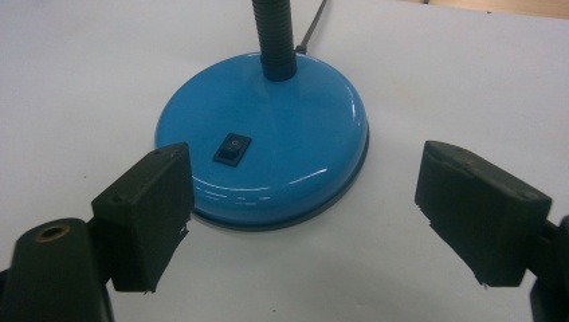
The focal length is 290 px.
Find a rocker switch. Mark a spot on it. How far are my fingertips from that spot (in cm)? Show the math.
Where the fingertips would meet: at (307, 177), depth: about 11.2 cm
Rocker switch: at (232, 148), depth: about 16.8 cm
Forward = object depth - fingertip depth = 16.8 - 11.2 = 5.6 cm
Right of the fingertips: about -3.8 cm
Down from the fingertips: about -1.4 cm
Distance = sqrt(forward^2 + right^2 + down^2) = sqrt(5.6^2 + (-3.8)^2 + (-1.4)^2) = 6.9 cm
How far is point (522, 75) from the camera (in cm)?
22.1
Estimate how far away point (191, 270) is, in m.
0.155
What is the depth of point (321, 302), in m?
0.141
